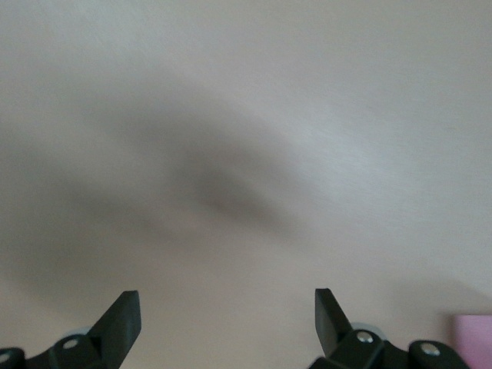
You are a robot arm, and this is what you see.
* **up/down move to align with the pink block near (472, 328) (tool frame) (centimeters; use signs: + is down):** 8.9
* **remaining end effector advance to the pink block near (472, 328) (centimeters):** 10.5
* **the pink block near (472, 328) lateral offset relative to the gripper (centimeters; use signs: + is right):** 22.5
